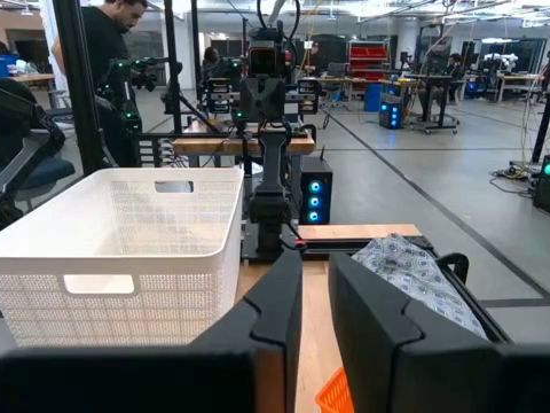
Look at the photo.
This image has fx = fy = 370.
**From the camera, how far is pixel (415, 72) (feet)?**
Approximately 18.5 ft.

**From the camera, how far is pixel (323, 23) (feet)?**
Approximately 17.6 ft.

**From the camera, how far is pixel (450, 65) (feet)?**
Approximately 18.4 ft.

**From the camera, how far is pixel (7, 130) (feet)?**
Approximately 7.6 ft.

